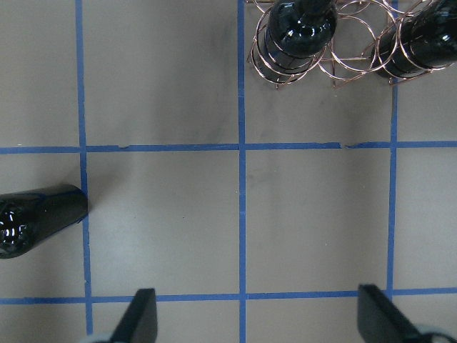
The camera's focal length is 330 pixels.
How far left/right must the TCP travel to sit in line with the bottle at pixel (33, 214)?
Left by 234 millimetres
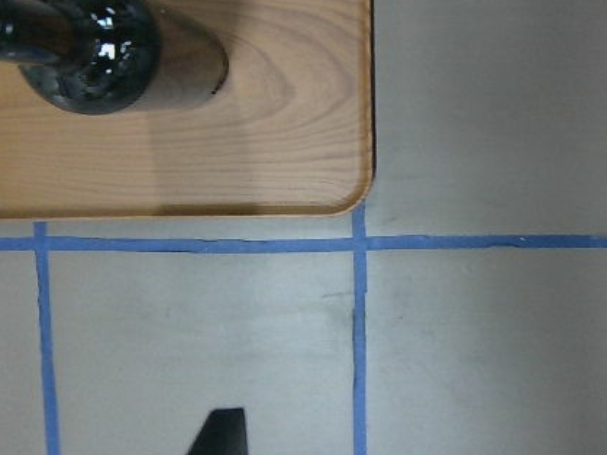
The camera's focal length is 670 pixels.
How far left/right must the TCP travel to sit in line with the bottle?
Left by 148 millimetres
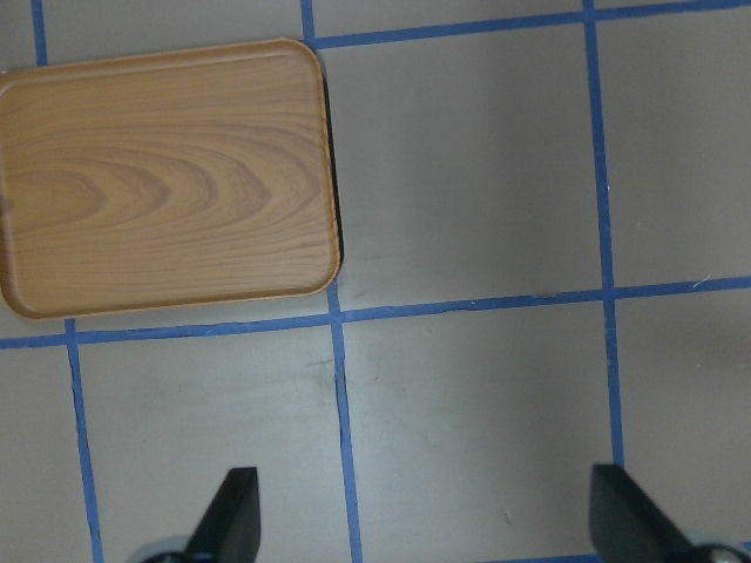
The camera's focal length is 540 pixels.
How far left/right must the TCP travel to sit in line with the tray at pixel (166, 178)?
Left by 203 millimetres
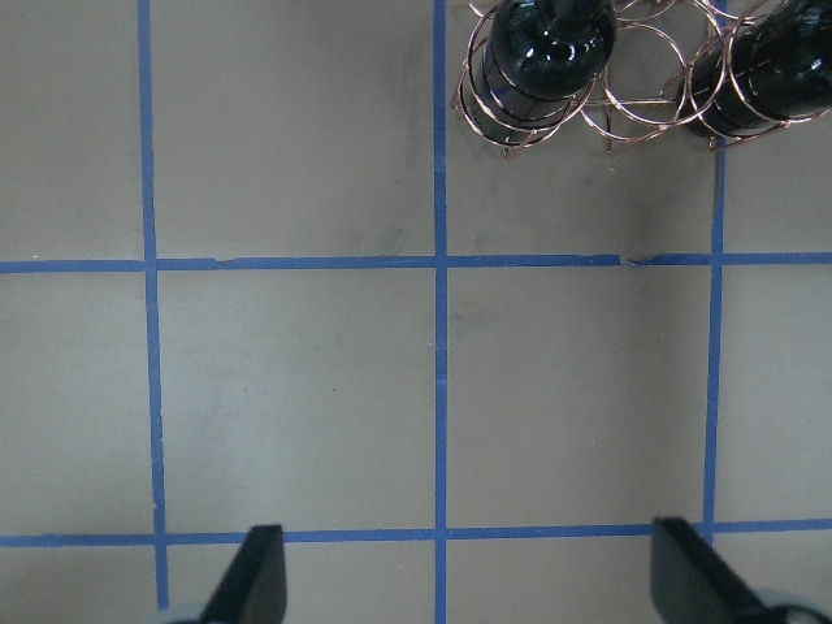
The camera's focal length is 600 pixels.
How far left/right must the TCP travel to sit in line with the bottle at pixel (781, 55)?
Right by 203 millimetres
